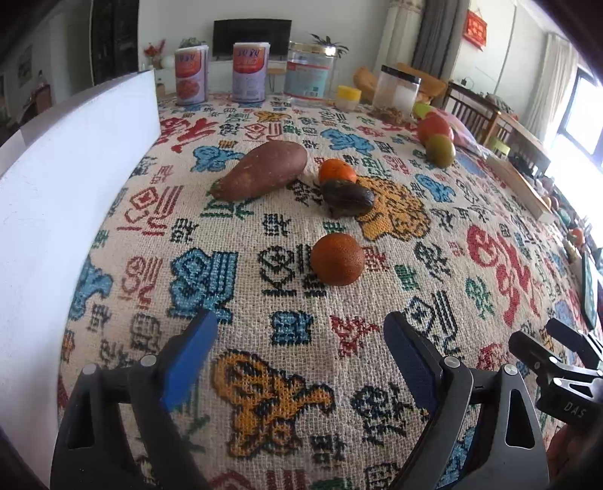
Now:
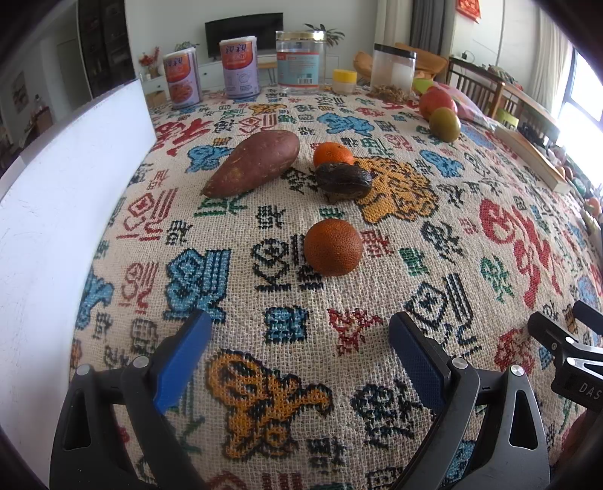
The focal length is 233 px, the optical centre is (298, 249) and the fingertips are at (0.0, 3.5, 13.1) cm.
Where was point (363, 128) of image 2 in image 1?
[364, 147]
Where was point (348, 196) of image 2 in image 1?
[350, 212]
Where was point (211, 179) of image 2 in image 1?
[219, 181]
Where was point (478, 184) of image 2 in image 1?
[467, 211]
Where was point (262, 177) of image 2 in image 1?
[270, 186]
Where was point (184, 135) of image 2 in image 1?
[189, 133]
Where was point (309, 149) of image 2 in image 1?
[313, 162]
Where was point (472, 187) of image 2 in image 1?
[462, 213]
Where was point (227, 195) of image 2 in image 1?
[234, 199]
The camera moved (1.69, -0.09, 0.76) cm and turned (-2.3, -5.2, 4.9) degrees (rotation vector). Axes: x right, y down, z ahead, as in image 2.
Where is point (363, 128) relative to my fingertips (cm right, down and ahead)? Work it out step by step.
Match in image 1: (364, 147)
Lens distortion: too large to triangulate
Estimated depth ≈ 26.0 cm
Right of the camera ≈ 8.3 cm
Down from the camera ≈ -15.4 cm
Offset = (right, down, depth) − fingertips = (8.3, -15.4, 26.0) − (0.0, 3.5, 13.1) = (8.3, -18.9, 12.9) cm
Between the fingers? no
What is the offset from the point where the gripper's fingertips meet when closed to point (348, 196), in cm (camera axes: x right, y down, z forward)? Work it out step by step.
Match in image 1: (350, 212)
Lens distortion: small
Without the rotation = (350, 212) rotated by (2.3, 5.2, -4.9) degrees = (369, 196)
Shift in x = 369 − 348 = 21 px
Pixels from centre = 369 − 298 = 71 px
Depth = (focal length × move right − pixels from centre × move ahead) ÷ shift = (233 × 1.69 − 71 × 0.76) ÷ 21 = (393.77 − 53.96) ÷ 21 = 339.81 ÷ 21 = 16.2 cm
Right of the camera ≈ 3.6 cm
Down from the camera ≈ -3.8 cm
Offset = (right, down, depth) − fingertips = (3.6, -3.8, 16.2) − (0.0, 3.5, 13.1) = (3.6, -7.3, 3.1) cm
Between the fingers? no
